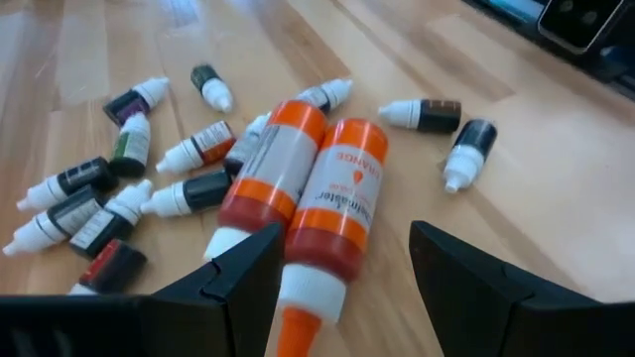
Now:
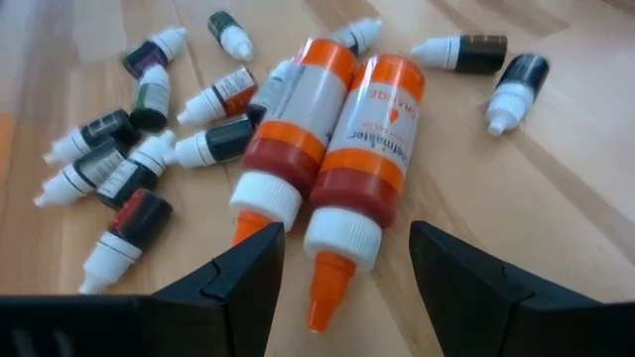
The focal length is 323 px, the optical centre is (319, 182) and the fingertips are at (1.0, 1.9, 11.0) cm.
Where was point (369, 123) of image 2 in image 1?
[336, 184]
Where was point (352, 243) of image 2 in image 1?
[318, 299]
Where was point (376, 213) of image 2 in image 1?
[340, 271]
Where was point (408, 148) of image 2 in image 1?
[371, 207]
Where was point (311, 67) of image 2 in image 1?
[284, 128]
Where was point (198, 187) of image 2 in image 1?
[174, 237]
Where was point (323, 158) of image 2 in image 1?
[294, 215]
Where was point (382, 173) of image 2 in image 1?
[346, 232]
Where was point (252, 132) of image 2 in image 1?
[228, 185]
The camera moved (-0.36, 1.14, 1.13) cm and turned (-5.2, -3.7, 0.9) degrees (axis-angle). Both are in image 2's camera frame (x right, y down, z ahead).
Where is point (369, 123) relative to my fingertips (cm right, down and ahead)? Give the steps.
Match in image 1: (336, 184)
Lens distortion: small
Corrected for the turn = (336, 184) rotated by (5.2, 3.7, -0.9) degrees = (357, 154)
Parallax in y = 154 - 123 = 31 px
Pixels from centre = 154 - 182 = -28 px
Depth = (focal length * move down - pixels from centre * move ahead) / parallax = (323 * 1.14 - (-28) * 1.13) / 31 = (368.22 - (-31.64)) / 31 = 399.86 / 31 = 12.9 cm
Right of the camera = (x - centre x) * depth / focal length = (369 - 319) * 12.9 / 323 = 2.0 cm
Down from the camera = (y - centre y) * depth / focal length = (123 - 182) * 12.9 / 323 = -2.4 cm
Offset = (right, down, depth) - fingertips = (2.0, -2.4, 12.9) - (1.0, 1.9, 11.0) = (1.0, -4.3, 1.9) cm
Between the fingers? no
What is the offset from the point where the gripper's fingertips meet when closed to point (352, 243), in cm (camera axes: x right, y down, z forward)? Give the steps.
Match in image 1: (318, 299)
Lens distortion: small
Corrected for the turn = (318, 299) rotated by (5.2, 3.7, -0.9) degrees = (340, 267)
Parallax in y = 267 - 243 = 24 px
Pixels from centre = 267 - 182 = 85 px
Depth = (focal length * move down - pixels from centre * move ahead) / parallax = (323 * 1.14 - 85 * 1.13) / 24 = (368.22 - 96.05) / 24 = 272.17 / 24 = 11.3 cm
Right of the camera = (x - centre x) * depth / focal length = (352 - 319) * 11.3 / 323 = 1.2 cm
Down from the camera = (y - centre y) * depth / focal length = (243 - 182) * 11.3 / 323 = 2.1 cm
Offset = (right, down, depth) - fingertips = (1.2, 2.1, 11.3) - (1.0, 1.9, 11.0) = (0.2, 0.2, 0.3) cm
Between the fingers? yes
